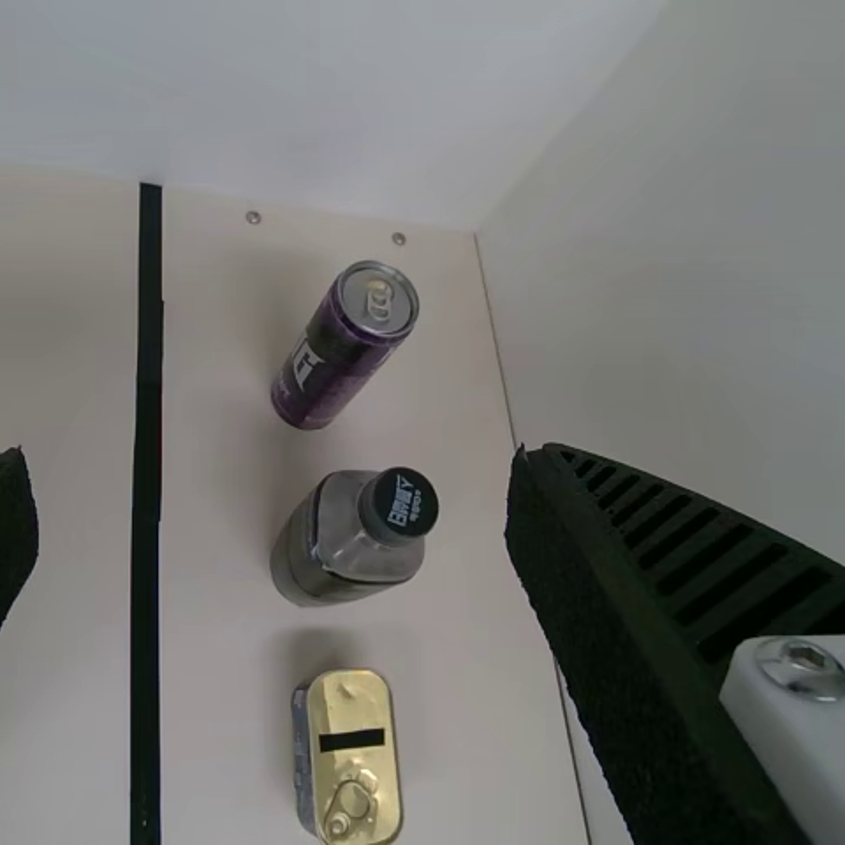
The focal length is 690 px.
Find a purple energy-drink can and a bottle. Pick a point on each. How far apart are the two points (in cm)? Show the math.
Purple energy-drink can: pixel (365, 315), depth: about 41.8 cm
Bottle: pixel (349, 544), depth: about 37.9 cm
Difference in the image plane: about 13.1 cm
Depth difference = 41.8 - 37.9 = 3.9 cm
Total distance = sqrt(difference in the image plane^2 + depth difference^2) = sqrt(13.1^2 + 3.9^2) = 13.7 cm
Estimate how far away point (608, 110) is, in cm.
52.0
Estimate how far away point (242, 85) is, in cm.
50.5
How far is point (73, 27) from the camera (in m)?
0.450
